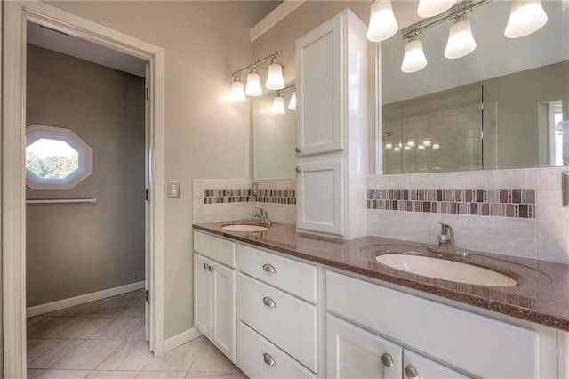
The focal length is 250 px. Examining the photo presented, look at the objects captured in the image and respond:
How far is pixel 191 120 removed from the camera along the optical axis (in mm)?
1845

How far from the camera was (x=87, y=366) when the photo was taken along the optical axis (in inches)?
61.3

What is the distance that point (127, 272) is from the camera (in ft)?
8.89

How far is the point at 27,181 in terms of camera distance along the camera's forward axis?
217 cm

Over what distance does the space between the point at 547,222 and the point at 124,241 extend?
322 cm

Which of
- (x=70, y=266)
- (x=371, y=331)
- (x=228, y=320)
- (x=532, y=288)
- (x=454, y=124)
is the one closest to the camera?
(x=532, y=288)

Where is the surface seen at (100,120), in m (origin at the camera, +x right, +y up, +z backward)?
(-1.86, 0.69, -2.54)

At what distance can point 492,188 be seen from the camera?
100 cm

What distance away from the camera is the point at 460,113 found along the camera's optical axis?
110 centimetres

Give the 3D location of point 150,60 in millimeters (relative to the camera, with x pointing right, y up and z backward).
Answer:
(-900, 864, -1698)

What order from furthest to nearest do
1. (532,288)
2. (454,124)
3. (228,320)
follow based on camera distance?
1. (228,320)
2. (454,124)
3. (532,288)

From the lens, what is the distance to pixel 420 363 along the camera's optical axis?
2.30 ft

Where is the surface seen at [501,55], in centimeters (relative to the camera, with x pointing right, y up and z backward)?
(87, 53, -100)

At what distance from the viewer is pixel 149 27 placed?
167 centimetres

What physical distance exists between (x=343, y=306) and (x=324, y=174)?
0.70 metres

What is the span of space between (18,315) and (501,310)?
196 centimetres

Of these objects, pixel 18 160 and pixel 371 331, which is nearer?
pixel 371 331

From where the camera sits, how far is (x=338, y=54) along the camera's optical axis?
1.29 m

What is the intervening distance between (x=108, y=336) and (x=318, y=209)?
1849 millimetres

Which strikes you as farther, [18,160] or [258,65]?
[258,65]

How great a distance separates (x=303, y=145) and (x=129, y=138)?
7.18 feet

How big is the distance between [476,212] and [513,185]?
0.16 m
